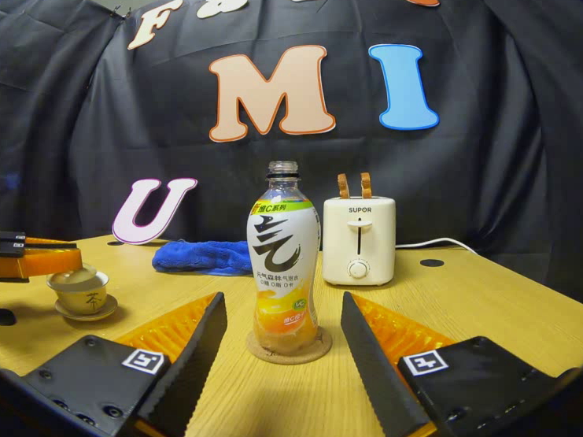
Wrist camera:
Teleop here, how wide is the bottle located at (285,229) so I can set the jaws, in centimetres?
5.6 cm.
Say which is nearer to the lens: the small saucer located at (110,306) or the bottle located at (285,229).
The bottle.
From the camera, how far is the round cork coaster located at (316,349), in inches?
8.4 in.
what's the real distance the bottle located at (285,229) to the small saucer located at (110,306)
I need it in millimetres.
275 mm.
